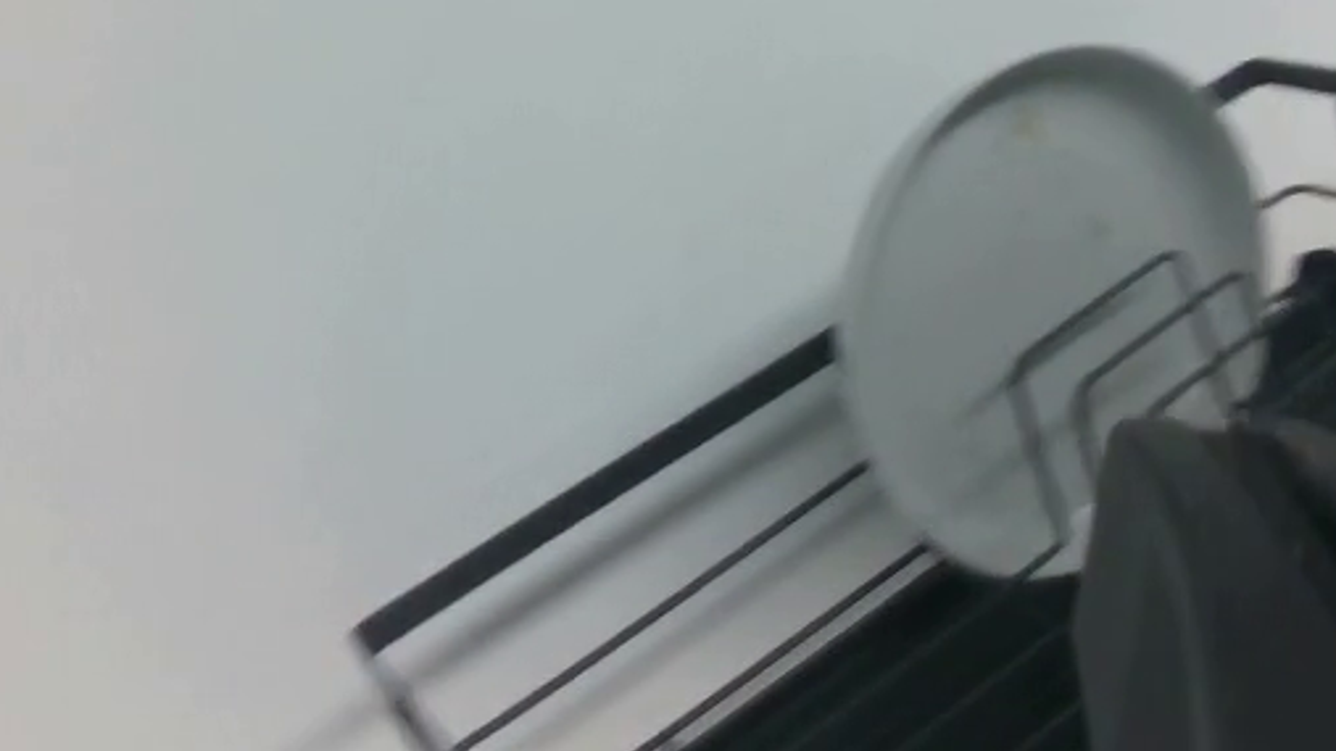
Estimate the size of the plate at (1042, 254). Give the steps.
Actual size ≈ 17.5 cm
Opposite edges: (875, 471), (1206, 92)
Apparent size = √((1206 − 875)² + (471 − 92)²) = 503 px
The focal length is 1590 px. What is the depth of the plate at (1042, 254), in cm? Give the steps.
Depth = focal length × actual size ÷ apparent size = 1590 × 17.5 ÷ 503 = 55.3 cm
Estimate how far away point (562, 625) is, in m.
0.597
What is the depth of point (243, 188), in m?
0.516
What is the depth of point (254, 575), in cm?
54.1
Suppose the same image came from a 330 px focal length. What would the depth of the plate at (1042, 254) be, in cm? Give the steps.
Depth = focal length × actual size ÷ apparent size = 330 × 17.5 ÷ 503 = 11.5 cm
